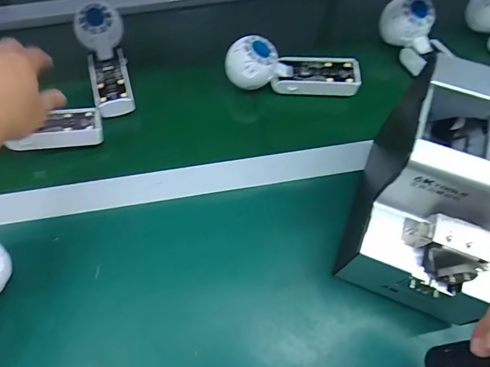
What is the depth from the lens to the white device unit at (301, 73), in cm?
48.1
